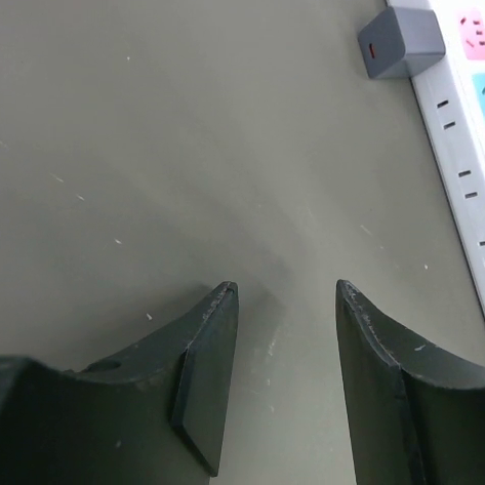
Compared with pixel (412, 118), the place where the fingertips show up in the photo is lower.
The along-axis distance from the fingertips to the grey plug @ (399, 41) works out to 0.125 metres.
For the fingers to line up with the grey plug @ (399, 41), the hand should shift 0.057 metres to the right.
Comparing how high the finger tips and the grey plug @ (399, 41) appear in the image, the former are lower.
